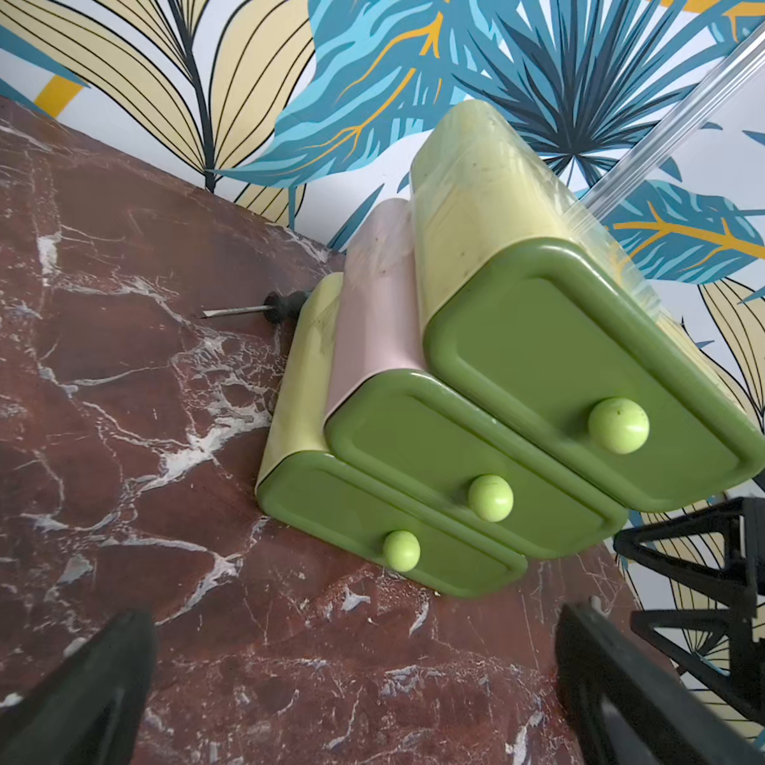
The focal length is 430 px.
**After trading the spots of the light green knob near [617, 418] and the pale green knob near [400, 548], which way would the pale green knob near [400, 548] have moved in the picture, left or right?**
right

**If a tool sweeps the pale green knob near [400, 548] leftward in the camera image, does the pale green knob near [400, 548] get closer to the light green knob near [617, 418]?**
no

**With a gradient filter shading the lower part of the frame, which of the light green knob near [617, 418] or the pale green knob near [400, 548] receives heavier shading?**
the pale green knob

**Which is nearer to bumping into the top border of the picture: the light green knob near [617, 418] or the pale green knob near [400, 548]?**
the light green knob

